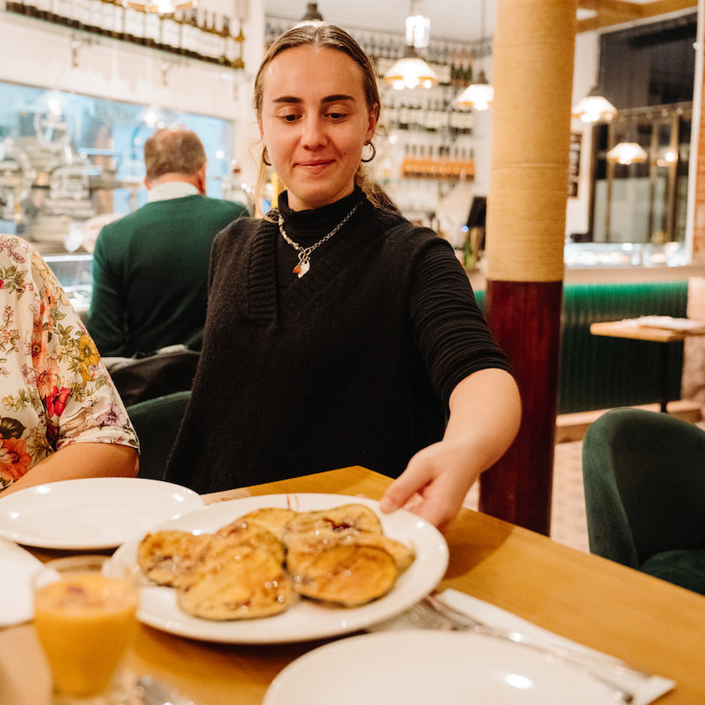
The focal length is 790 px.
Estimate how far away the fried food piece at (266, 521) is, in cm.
100.0
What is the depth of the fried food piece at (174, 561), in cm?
89.3
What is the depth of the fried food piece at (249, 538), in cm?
89.9
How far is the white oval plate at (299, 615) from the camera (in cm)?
80.0
